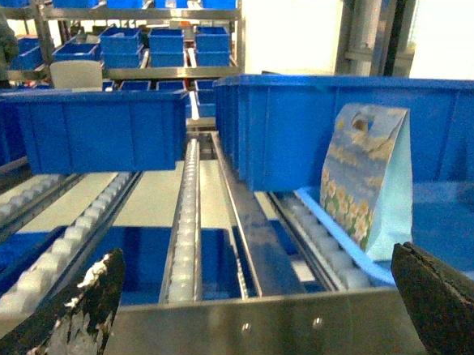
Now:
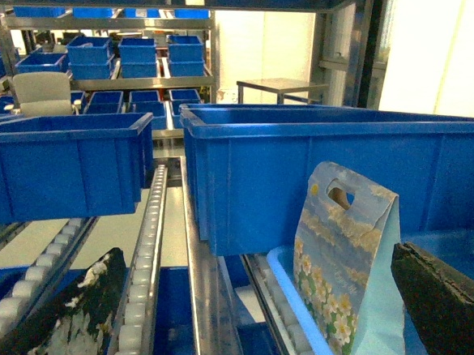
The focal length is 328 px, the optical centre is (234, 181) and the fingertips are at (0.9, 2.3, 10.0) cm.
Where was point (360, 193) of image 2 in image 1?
[379, 117]
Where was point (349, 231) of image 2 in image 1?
[369, 147]
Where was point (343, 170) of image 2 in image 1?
[366, 105]
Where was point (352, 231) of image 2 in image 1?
[371, 146]
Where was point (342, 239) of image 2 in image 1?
[363, 157]
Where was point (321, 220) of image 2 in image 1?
[345, 147]
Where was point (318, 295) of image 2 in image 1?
[341, 209]
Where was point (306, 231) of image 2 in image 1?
[332, 161]
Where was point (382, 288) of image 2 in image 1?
[395, 191]
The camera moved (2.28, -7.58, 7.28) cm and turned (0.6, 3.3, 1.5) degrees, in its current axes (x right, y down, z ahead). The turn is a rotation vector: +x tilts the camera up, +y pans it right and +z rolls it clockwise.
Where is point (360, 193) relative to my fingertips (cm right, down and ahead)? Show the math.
Same point in image 1: (379, 117)
Lens distortion: small
Without the rotation = (379, 117) rotated by (-0.6, -3.3, -1.5) degrees = (355, 119)
Shift in y = 119 − 193 = -74 px
Pixels from centre = 119 − 181 = -62 px
Depth = (focal length × move down − pixels from centre × move ahead) ÷ shift = (328 × (-7.58) − (-62) × 7.28) ÷ (-74) = (-2486.24 − (-451.36)) ÷ (-74) = -2034.88 ÷ (-74) = 27.5 cm
Right of the camera = (x − centre x) × depth ÷ focal length = (360 − 234) × 27.5 ÷ 328 = 10.6 cm
Down from the camera = (y − centre y) × depth ÷ focal length = (193 − 181) × 27.5 ÷ 328 = 1.0 cm
From the fingertips = (right, down, depth) − fingertips = (10.6, 1.0, 27.5) − (0.9, 2.3, 10.0) = (9.7, -1.3, 17.5) cm
Between the fingers? no
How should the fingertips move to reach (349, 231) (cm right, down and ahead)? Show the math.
Same point in image 1: (369, 147)
Lens distortion: small
Without the rotation = (369, 147) rotated by (-0.6, -3.3, -1.5) degrees = (346, 148)
Shift in y = 148 − 231 = -83 px
Pixels from centre = 148 − 181 = -33 px
Depth = (focal length × move down − pixels from centre × move ahead) ÷ shift = (328 × (-7.58) − (-33) × 7.28) ÷ (-83) = (-2486.24 − (-240.24)) ÷ (-83) = -2246 ÷ (-83) = 27.1 cm
Right of the camera = (x − centre x) × depth ÷ focal length = (349 − 234) × 27.1 ÷ 328 = 9.5 cm
Down from the camera = (y − centre y) × depth ÷ focal length = (231 − 181) × 27.1 ÷ 328 = 4.1 cm
From the fingertips = (right, down, depth) − fingertips = (9.5, 4.1, 27.1) − (0.9, 2.3, 10.0) = (8.6, 1.8, 17.1) cm
Between the fingers? no
